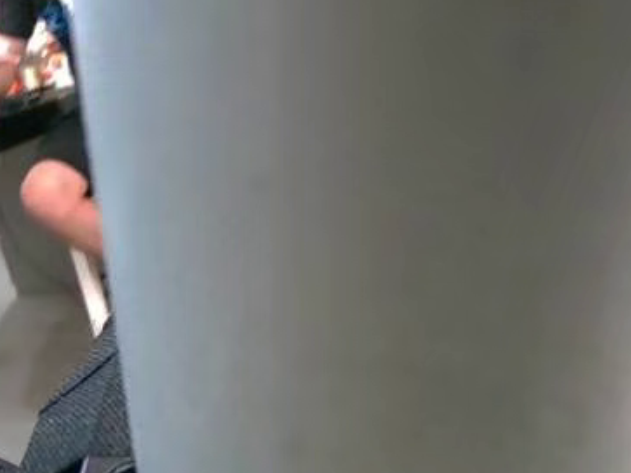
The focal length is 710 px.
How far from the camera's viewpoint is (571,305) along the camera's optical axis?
1.90 inches

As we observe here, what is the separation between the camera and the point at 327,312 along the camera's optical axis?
4.9 centimetres

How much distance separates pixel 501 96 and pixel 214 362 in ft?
0.096

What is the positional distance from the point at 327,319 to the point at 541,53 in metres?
0.022

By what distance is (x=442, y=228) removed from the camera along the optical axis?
0.046 metres

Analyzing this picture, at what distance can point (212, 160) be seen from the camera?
0.157 feet

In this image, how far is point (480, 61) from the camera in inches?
1.61

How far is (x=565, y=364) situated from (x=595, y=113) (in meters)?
0.018

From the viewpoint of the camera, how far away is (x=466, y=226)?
0.149 ft

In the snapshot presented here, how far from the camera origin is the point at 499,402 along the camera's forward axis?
0.052 metres

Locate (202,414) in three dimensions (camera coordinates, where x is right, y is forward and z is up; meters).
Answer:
(-0.009, 0.058, -0.014)

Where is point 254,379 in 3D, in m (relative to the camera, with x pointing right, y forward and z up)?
(-0.005, 0.054, -0.011)

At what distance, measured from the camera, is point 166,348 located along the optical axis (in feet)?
0.189

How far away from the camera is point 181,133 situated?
0.048m

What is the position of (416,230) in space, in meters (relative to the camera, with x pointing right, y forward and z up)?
(0.006, 0.046, 0.000)

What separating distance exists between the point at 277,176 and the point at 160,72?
0.011 m

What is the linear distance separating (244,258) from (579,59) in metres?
0.025
